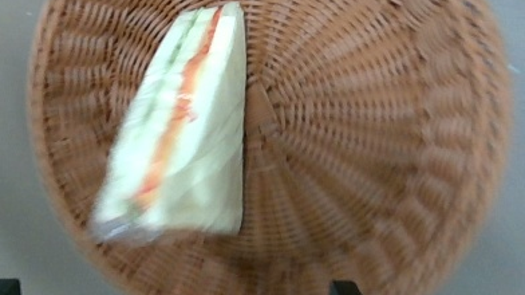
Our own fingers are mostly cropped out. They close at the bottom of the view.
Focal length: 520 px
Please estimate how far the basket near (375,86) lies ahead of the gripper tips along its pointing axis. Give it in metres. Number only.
0.170
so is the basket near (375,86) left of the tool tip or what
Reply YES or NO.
NO
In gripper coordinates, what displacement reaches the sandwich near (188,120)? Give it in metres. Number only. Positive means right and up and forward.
[-0.003, 0.034, 0.112]
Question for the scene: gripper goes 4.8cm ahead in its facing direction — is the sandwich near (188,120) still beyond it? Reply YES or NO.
YES
